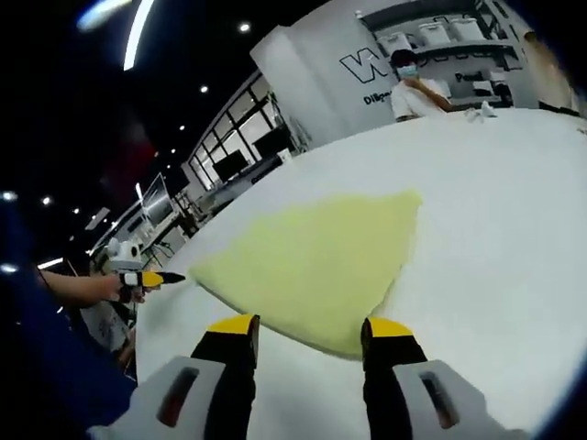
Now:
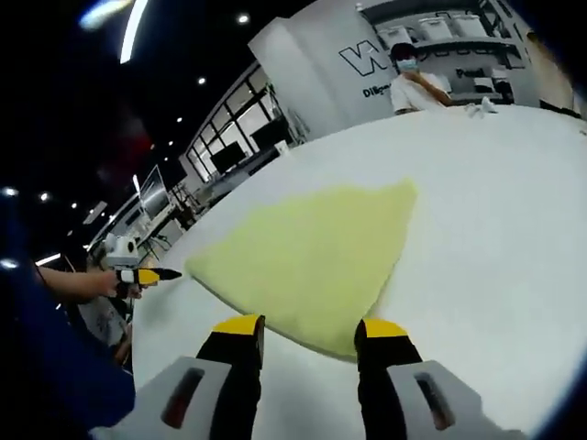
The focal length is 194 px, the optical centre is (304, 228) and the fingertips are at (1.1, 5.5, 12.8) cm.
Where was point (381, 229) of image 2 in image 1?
[385, 236]
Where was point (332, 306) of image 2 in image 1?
[337, 308]
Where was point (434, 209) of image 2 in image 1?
[436, 215]
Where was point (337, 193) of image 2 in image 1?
[341, 201]
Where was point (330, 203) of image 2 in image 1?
[335, 211]
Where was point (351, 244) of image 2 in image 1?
[357, 250]
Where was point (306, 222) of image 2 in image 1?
[312, 230]
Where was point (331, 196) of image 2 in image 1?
[336, 204]
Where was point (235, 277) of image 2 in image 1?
[241, 283]
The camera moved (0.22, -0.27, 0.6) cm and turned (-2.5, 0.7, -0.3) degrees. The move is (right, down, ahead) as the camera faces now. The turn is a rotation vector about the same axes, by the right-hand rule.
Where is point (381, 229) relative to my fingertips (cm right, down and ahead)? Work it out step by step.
Match in image 1: (385, 236)
Lens distortion: small
Corrected for the turn = (385, 236) rotated by (2.5, -0.7, 0.3) degrees = (382, 228)
Disparity in x = 382 - 381 = 1 px, too small to triangulate
Depth by eye: about 19.7 cm
Right of the camera: about 8.3 cm
Down from the camera: about 0.1 cm
Offset = (right, down, depth) - fingertips = (8.3, 0.1, 19.7) - (1.1, 5.5, 12.8) = (7.2, -5.4, 6.9) cm
Between the fingers? no
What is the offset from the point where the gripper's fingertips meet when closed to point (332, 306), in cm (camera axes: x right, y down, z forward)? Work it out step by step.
Match in image 1: (337, 308)
Lens distortion: small
Corrected for the turn = (337, 308) rotated by (2.5, -0.7, 0.3) degrees = (334, 298)
Disparity in y = 298 - 306 = -8 px, too small to triangulate
Depth by eye: about 14.9 cm
Right of the camera: about 2.3 cm
Down from the camera: about 6.4 cm
Offset = (right, down, depth) - fingertips = (2.3, 6.4, 14.9) - (1.1, 5.5, 12.8) = (1.2, 0.9, 2.1) cm
Between the fingers? no
